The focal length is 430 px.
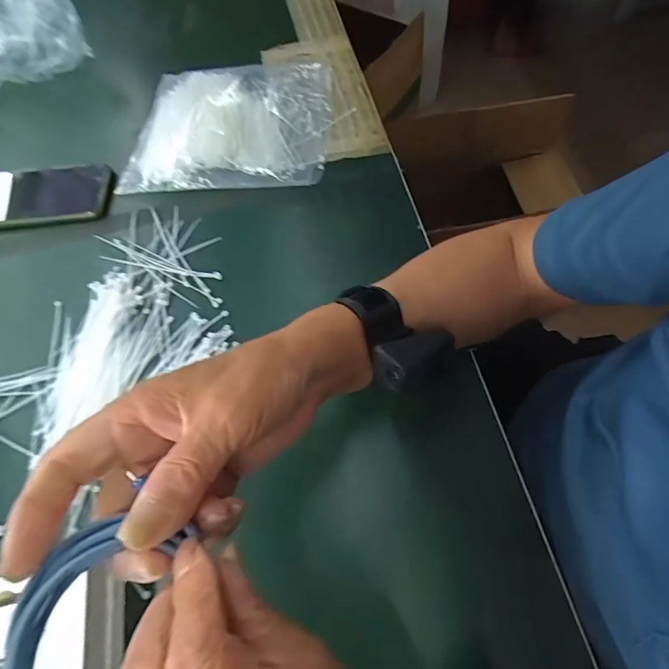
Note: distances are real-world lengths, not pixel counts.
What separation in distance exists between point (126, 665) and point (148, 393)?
0.347 feet

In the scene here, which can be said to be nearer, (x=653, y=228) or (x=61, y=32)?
(x=653, y=228)

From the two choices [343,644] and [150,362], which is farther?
[150,362]

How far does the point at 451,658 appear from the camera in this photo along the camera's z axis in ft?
1.033

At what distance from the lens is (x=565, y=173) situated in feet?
3.498

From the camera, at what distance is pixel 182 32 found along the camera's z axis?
65.7 cm

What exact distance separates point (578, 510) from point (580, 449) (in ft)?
0.139

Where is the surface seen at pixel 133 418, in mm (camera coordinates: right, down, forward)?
(-95, 39, 229)

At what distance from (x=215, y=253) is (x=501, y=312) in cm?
34.0

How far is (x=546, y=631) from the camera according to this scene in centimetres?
31.1

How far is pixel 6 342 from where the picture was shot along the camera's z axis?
44.6cm

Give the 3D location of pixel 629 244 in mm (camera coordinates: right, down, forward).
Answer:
(188, -57, 245)

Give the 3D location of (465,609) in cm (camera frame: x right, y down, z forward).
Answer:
(10.2, 20.3, 33.2)

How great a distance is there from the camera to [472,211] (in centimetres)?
115.6

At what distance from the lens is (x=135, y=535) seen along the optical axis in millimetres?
194

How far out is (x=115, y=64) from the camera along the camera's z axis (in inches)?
27.55

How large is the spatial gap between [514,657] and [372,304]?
0.264 metres

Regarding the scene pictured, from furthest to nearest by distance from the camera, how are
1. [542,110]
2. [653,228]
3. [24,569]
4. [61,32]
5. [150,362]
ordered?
[542,110]
[61,32]
[150,362]
[653,228]
[24,569]

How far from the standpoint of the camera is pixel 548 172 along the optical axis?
106.1cm

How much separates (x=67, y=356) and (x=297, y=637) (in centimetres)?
33.7

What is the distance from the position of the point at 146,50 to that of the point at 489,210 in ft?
2.895

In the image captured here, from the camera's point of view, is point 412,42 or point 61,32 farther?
point 412,42

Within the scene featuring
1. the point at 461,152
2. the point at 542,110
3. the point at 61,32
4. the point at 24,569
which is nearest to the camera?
the point at 24,569
